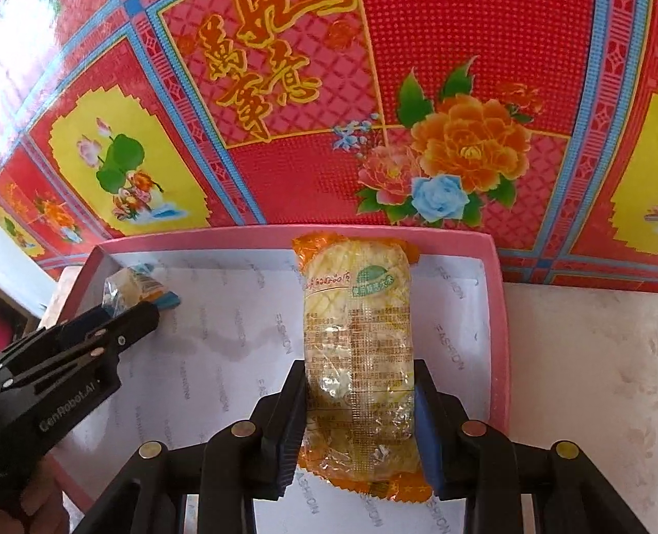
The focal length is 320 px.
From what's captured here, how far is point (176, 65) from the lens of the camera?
89 millimetres

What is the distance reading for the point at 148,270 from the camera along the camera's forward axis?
21.1 cm

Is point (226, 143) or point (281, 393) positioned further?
point (226, 143)

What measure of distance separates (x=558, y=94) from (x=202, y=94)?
0.12 m

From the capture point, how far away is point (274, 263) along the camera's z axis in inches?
6.83

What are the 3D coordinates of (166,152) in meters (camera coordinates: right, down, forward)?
(-0.076, -0.053, 0.127)

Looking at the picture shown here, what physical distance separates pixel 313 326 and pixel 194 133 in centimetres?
9.2

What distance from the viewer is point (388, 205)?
0.422 feet

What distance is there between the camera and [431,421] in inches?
2.94

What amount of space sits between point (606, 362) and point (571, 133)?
0.343 ft

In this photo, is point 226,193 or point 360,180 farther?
point 226,193

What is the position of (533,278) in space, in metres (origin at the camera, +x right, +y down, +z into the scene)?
(0.105, 0.004, 0.139)

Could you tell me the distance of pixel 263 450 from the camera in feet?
0.23

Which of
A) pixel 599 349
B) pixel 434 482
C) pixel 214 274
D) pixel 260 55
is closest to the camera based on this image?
pixel 434 482

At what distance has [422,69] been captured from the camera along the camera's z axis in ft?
0.25

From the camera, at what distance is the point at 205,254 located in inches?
7.29

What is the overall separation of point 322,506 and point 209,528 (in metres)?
0.08

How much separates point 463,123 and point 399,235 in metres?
0.06

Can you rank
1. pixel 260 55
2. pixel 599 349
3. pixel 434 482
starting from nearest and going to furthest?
pixel 434 482, pixel 260 55, pixel 599 349

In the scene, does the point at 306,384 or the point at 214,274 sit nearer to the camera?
the point at 306,384

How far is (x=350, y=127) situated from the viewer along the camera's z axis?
102 millimetres

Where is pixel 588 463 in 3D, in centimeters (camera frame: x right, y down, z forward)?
(6.2, 4.7, 4.6)

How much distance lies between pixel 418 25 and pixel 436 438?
11.1cm
